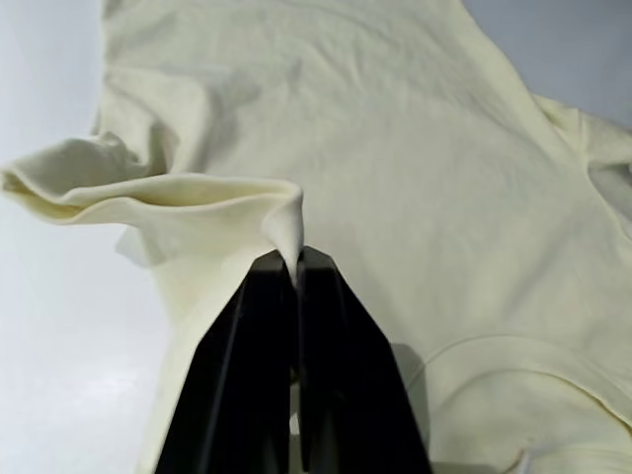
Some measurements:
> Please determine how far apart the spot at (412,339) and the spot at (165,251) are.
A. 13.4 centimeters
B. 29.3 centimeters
A
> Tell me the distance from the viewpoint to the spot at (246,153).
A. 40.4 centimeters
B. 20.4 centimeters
B
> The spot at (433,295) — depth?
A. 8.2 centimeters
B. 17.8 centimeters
B
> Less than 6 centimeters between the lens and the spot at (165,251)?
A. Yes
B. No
B
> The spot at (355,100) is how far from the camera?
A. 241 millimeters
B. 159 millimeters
A
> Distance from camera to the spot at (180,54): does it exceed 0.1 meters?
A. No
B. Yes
B
